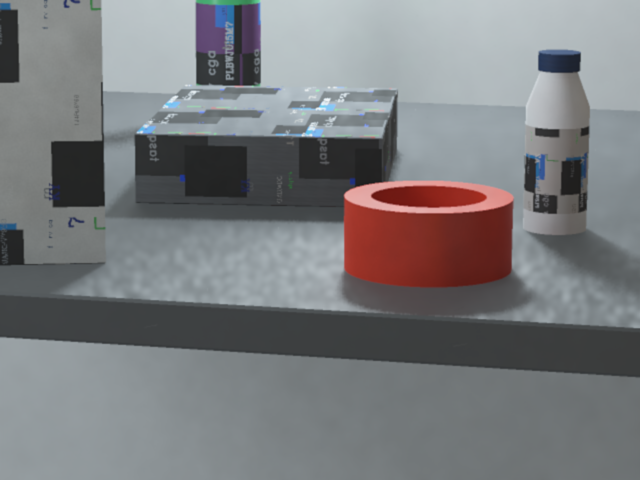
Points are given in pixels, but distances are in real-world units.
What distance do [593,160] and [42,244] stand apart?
0.580m

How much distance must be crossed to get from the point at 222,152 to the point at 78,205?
0.720ft

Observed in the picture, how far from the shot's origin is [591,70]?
2.060m

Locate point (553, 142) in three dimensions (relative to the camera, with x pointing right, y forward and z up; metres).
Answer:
(0.164, 1.475, 0.068)

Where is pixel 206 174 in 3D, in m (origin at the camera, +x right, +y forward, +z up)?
(-0.085, 1.585, 0.049)

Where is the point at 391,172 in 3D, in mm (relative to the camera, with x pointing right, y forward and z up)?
(59, 1725, 55)

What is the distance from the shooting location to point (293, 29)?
211.5 centimetres

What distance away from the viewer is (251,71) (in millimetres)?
1927

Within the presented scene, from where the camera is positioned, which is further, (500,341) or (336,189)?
(336,189)

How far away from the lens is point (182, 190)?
1.589 m

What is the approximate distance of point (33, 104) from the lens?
1365mm

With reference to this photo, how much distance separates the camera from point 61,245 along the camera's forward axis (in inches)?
54.61

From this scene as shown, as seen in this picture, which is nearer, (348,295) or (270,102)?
(348,295)

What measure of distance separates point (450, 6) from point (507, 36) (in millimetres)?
64

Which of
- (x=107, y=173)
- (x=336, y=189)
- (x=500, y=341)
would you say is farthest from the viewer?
(x=107, y=173)

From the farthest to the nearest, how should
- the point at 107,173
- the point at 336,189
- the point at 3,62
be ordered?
the point at 107,173
the point at 336,189
the point at 3,62

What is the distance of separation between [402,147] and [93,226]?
1.684ft

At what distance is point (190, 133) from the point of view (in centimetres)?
158.4

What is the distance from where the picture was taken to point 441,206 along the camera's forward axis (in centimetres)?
141.4

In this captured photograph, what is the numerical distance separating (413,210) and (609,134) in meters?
0.628

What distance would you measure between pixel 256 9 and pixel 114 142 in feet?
0.607

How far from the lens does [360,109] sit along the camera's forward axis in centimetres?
170.5

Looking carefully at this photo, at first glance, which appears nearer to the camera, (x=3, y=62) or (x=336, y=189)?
(x=3, y=62)
